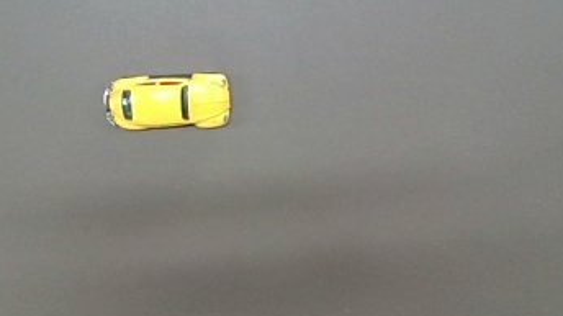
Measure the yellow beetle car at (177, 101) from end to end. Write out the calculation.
True size ≈ 10.9 cm
Edges: (105, 103), (231, 100)
Size in pixels = √((231 − 105)² + (103 − 100)²) = 126 px
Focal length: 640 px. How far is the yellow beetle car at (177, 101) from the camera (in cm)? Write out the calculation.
Distance = focal length × true size / size in pixels = 640 × 10.9 / 126 = 55.4 cm
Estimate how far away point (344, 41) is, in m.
0.561
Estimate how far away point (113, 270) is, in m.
0.606
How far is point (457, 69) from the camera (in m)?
0.565
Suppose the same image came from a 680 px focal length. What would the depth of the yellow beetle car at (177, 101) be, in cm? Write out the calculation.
Distance = focal length × true size / size in pixels = 680 × 10.9 / 126 = 58.8 cm
